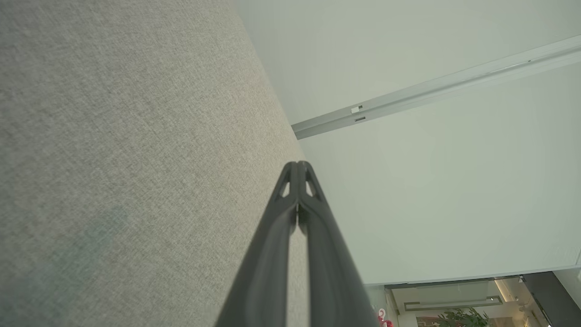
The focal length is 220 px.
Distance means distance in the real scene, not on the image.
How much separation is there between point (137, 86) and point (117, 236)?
97mm

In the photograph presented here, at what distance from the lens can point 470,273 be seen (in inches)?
35.69

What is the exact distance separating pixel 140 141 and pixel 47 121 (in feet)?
0.15

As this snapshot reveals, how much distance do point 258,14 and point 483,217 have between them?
0.98m

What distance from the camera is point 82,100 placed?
0.12 meters

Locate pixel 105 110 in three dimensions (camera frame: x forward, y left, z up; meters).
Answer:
(0.127, 0.110, 0.028)

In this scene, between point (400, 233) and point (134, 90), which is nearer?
point (134, 90)

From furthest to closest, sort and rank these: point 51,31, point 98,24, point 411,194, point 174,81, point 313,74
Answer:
point 411,194, point 313,74, point 174,81, point 98,24, point 51,31

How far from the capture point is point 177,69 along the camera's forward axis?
18.5cm

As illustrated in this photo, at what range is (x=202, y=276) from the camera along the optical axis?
6.40 inches

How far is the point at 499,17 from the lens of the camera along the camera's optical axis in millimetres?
481

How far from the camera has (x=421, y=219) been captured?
85.2cm

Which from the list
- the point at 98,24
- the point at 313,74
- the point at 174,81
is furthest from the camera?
the point at 313,74

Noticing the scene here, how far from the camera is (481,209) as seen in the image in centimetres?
75.1

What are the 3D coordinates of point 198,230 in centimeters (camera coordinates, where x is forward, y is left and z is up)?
(16.9, 7.1, -5.5)

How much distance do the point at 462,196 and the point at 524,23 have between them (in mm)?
516

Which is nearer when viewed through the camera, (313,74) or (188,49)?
(188,49)

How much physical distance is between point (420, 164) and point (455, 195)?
17.4 cm

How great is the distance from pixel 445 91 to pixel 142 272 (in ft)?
2.37

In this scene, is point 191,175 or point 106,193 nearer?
point 106,193

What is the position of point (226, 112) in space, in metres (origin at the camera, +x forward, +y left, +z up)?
(0.234, 0.069, 0.048)

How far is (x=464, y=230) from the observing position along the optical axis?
801 mm

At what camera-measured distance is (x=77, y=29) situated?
0.396ft
